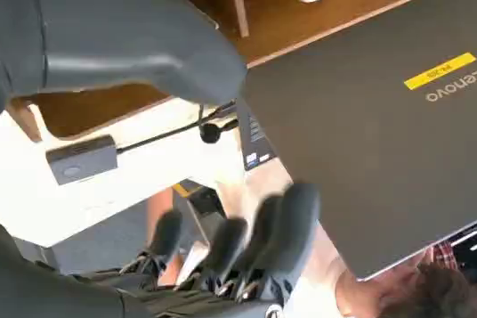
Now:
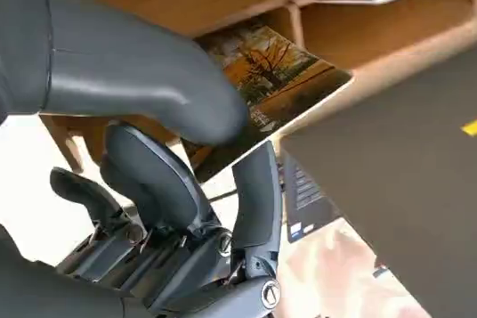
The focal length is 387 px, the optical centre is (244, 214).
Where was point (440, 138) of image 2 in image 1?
[383, 91]
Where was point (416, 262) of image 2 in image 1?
[340, 212]
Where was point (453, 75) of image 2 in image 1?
[408, 20]
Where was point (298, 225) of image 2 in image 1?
[254, 155]
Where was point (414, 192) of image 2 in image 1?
[350, 146]
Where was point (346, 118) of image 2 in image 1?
[299, 62]
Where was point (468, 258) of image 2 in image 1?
[384, 211]
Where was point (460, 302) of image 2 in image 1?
[370, 249]
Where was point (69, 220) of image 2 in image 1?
[26, 159]
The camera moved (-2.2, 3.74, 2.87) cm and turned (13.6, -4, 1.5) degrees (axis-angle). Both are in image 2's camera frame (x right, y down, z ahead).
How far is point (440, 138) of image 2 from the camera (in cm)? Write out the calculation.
In image 1: (383, 91)
Lens distortion: small
With the camera's turn undone = (383, 91) rotated by (-13.6, 4, -1.5) degrees = (405, 181)
Shift in y = 181 − 138 = 43 px
Pixels from centre = 181 − 214 = -33 px
Depth = (focal length × move down − pixels from centre × move ahead) ÷ shift = (387 × 3.74 − (-33) × 2.87) ÷ 43 = (1447.38 − (-94.71)) ÷ 43 = 1542.09 ÷ 43 = 35.9 cm
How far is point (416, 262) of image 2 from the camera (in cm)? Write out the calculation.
In image 1: (340, 212)
Lens distortion: small
With the camera's turn undone = (340, 212) rotated by (-13.6, 4, -1.5) degrees = (374, 303)
Shift in x = 374 − 416 = -42 px
Pixels from centre = 374 − 244 = 130 px
Depth = (focal length × move right − pixels from centre × move ahead) ÷ shift = (387 × (-2.2) − 130 × 2.87) ÷ (-42) = (-851.4 − 373.1) ÷ (-42) = -1224.5 ÷ (-42) = 29.2 cm
